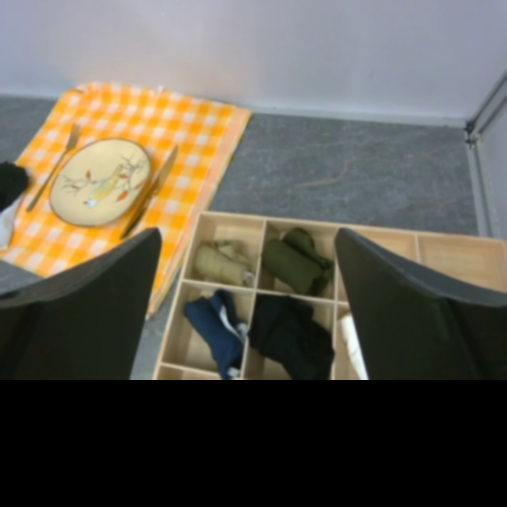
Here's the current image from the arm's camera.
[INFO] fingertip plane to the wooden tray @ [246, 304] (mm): 82
